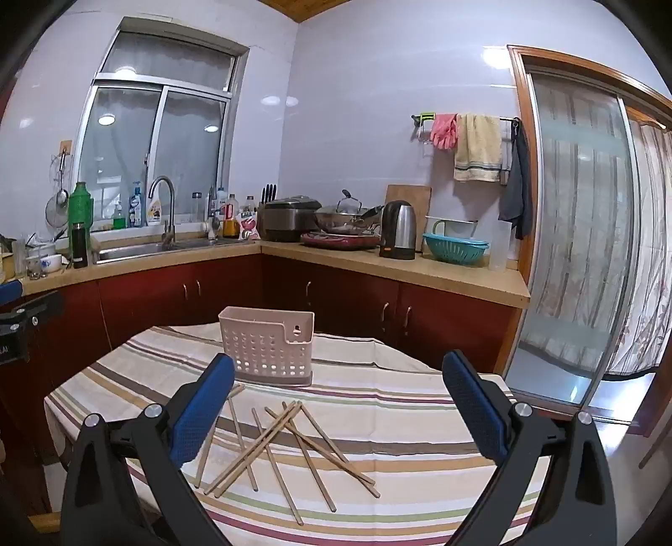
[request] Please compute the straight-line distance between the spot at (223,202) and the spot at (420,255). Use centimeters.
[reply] 117.4cm
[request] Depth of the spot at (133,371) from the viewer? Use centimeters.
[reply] 43.4cm
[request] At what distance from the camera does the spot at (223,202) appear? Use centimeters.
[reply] 141.8cm
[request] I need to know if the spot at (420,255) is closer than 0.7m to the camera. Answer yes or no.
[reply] No
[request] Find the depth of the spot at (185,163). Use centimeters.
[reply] 138.5cm
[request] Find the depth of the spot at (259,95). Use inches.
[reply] 59.1in
